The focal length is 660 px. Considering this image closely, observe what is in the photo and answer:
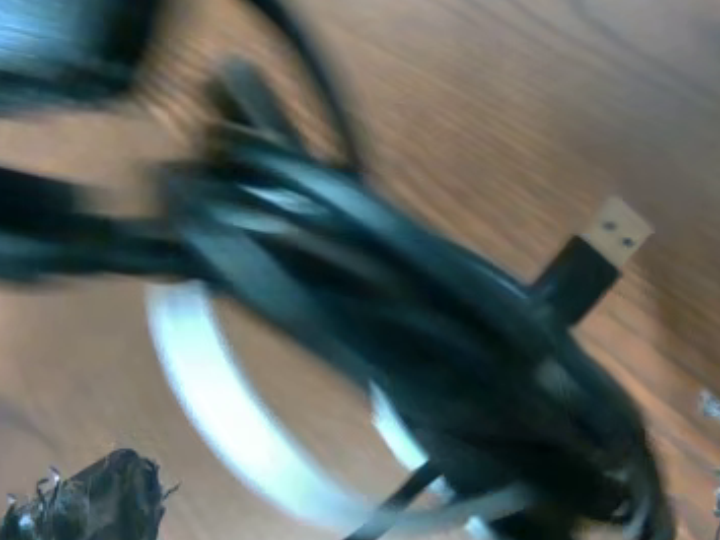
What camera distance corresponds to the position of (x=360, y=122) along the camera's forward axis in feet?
1.432

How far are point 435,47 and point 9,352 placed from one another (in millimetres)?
345

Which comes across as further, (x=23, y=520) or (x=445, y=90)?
(x=445, y=90)

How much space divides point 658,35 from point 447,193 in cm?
16.2

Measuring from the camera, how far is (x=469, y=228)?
1.191 feet

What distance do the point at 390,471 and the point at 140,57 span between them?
0.881 ft

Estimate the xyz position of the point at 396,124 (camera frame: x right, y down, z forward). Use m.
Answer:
(0.024, -0.093, 0.424)

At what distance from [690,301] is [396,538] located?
175mm

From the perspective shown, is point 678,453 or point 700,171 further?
point 700,171

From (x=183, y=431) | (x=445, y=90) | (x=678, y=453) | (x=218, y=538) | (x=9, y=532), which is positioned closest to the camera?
(x=9, y=532)

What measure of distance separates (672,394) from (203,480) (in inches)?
9.20

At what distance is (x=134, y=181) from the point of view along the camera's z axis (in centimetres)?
49.0

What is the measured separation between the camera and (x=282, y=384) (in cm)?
35.6

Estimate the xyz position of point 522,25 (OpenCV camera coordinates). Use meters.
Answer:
(0.108, -0.162, 0.428)

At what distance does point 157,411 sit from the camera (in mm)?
379

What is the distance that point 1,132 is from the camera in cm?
58.9

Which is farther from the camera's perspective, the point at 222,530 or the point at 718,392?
the point at 222,530

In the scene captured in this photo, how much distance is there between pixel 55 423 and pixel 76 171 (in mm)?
207

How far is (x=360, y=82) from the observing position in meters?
0.458

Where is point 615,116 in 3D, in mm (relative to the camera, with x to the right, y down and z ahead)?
(146, -88, 364)

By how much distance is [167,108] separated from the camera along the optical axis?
521 mm

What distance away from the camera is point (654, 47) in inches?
14.92

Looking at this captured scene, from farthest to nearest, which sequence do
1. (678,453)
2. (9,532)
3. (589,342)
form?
(589,342), (678,453), (9,532)
